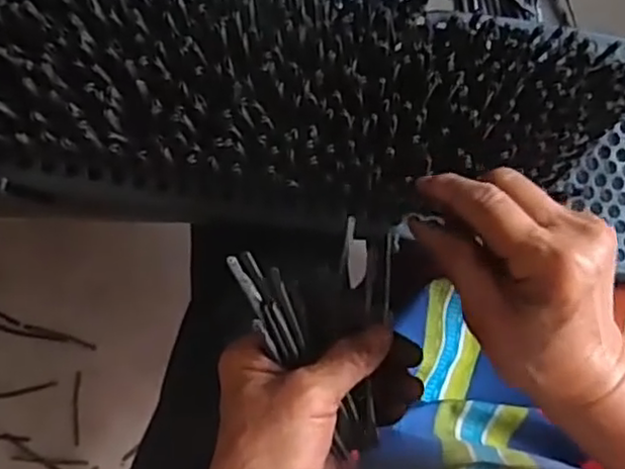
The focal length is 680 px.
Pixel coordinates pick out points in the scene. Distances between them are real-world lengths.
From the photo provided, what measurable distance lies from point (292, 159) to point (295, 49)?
5.9 centimetres

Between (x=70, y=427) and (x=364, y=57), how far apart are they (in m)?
0.794

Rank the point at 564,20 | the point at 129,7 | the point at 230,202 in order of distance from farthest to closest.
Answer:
the point at 564,20
the point at 230,202
the point at 129,7

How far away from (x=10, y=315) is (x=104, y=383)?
15.8 cm

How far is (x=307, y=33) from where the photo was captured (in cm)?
36.3

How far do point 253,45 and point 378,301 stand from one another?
15.2cm

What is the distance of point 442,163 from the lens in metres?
0.363

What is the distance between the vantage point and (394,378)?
35.6cm

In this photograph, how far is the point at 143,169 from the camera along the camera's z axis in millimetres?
378

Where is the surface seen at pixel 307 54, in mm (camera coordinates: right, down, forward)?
(-2, -98, 363)

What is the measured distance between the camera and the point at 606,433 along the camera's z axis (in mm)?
305

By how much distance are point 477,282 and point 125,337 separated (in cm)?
76.3

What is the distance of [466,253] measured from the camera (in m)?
0.310

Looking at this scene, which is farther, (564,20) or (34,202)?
(564,20)

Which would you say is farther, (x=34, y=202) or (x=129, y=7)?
(x=34, y=202)

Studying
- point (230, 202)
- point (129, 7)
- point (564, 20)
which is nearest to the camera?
point (129, 7)

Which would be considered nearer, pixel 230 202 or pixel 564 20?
pixel 230 202

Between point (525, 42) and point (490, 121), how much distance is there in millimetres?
54

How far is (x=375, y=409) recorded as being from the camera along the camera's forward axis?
35.5 cm

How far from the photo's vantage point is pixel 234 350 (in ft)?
1.149

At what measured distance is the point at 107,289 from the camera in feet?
3.191

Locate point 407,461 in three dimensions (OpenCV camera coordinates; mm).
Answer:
(55, 130, 398)

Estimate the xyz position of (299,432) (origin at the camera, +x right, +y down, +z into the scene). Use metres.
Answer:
(-0.005, 0.087, 0.310)
